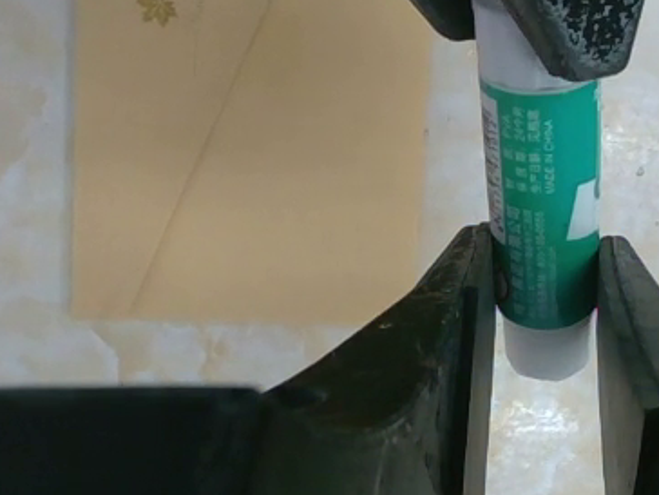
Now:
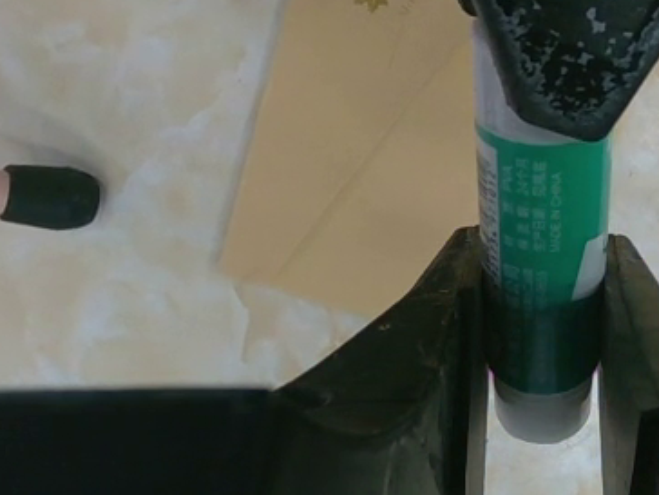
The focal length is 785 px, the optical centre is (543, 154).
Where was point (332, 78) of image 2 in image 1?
[140, 99]
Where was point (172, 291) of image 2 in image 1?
[29, 352]
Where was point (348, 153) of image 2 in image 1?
[175, 166]
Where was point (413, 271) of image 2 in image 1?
[269, 263]
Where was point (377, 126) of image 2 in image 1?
[197, 133]
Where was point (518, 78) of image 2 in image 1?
moved
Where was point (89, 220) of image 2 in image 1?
out of view
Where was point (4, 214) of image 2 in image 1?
out of view
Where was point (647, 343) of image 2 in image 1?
on the gripper
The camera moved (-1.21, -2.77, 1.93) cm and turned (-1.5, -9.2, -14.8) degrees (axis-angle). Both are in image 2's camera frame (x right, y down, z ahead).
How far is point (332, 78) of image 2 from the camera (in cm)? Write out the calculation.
Match in image 1: (140, 99)
Lens distortion: small
Without the rotation = (140, 99) rotated by (1.5, 9.2, 14.8) degrees = (314, 3)
Disparity in y = 3 - 78 = -75 px
Pixels from centre = 3 - 154 = -151 px
Depth = (focal length · move down - pixels from centre · move ahead) / disparity = (785 · (-2.77) - (-151) · 1.93) / (-75) = (-2174.45 - (-291.43)) / (-75) = -1883.02 / (-75) = 25.1 cm
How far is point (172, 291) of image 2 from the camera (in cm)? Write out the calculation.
Match in image 1: (29, 352)
Lens distortion: too large to triangulate
Depth by eye ≈ 26.1 cm
